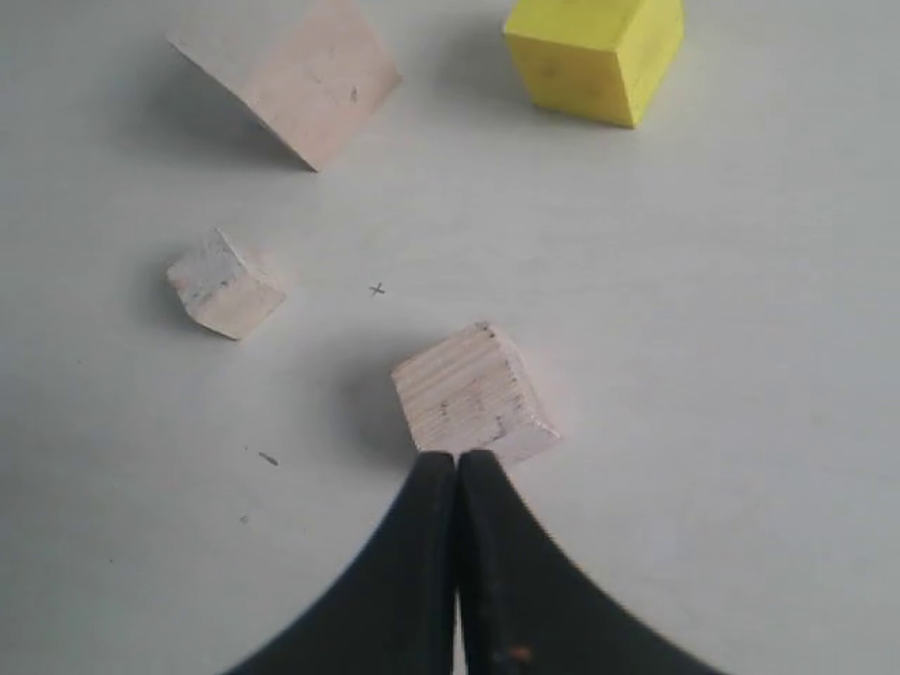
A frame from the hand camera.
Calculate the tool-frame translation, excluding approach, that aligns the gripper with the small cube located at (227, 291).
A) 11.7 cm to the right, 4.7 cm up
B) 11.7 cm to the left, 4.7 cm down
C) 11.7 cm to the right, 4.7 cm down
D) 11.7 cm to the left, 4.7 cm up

B

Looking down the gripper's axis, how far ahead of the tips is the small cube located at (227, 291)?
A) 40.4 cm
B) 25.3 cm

B

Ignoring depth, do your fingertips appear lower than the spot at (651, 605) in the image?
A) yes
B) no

B

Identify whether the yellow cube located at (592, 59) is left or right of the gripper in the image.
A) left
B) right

B

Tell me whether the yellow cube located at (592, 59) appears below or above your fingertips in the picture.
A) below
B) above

B

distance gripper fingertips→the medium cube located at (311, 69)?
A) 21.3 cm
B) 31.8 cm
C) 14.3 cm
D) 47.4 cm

B

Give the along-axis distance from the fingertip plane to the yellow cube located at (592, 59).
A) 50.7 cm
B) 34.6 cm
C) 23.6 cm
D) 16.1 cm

C

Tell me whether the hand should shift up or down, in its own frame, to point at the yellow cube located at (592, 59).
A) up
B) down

A

